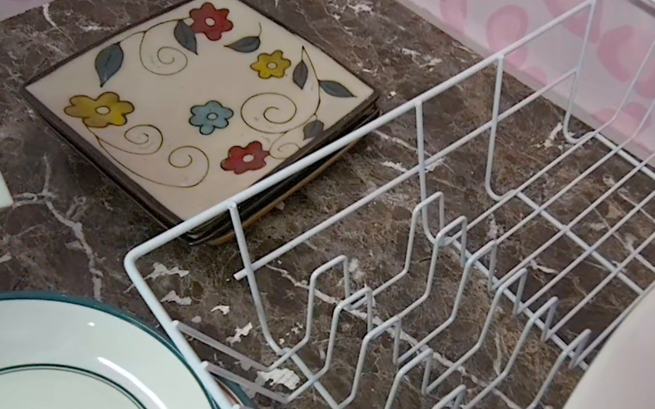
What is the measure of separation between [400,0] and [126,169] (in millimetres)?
385

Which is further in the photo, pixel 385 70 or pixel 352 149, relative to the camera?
pixel 385 70

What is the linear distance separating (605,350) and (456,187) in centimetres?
30.6

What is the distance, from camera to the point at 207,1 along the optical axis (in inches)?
22.66

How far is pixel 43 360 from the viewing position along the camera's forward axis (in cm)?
32.0

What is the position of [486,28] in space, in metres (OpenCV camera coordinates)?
(0.183, -0.182, 0.616)

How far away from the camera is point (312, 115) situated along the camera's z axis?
1.567 feet

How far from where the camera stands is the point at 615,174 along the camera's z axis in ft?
1.56

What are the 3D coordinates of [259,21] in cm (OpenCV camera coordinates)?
(-5.9, -15.7, 55.4)

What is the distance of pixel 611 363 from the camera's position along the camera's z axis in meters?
0.17

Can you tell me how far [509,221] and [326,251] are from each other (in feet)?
0.52

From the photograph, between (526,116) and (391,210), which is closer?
(391,210)

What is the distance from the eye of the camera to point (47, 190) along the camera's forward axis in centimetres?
47.8

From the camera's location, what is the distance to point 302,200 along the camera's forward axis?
46.3 centimetres

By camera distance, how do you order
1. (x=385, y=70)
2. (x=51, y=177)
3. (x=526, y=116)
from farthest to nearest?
(x=385, y=70) → (x=526, y=116) → (x=51, y=177)

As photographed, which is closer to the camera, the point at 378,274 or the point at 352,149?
the point at 378,274

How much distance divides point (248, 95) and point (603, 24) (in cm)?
33.8

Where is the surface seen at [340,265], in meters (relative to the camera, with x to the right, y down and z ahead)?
(0.012, 0.047, 0.418)

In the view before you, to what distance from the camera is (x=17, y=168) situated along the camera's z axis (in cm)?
49.3

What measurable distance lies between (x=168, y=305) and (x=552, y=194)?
0.33m

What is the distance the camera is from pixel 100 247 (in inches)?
17.25

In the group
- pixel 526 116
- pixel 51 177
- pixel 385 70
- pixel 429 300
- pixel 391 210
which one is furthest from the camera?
pixel 385 70

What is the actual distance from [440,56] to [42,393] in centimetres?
46.6
